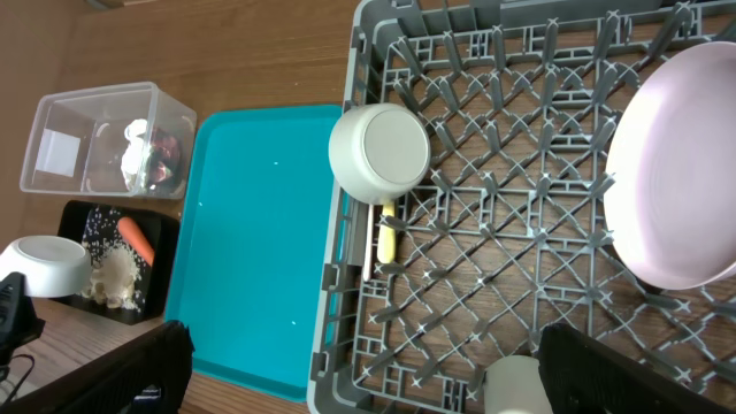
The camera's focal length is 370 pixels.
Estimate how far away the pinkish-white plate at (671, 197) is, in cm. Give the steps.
Real size ≈ 18.1 cm
Edge pixels: (669, 60), (669, 288)
Size in the image = 288 − 60 = 228 px
Distance = focal length × real size ÷ size in the image = 370 × 18.1 ÷ 228 = 29.4 cm
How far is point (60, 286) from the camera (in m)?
0.54
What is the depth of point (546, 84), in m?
0.41
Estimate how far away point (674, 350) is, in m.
0.34
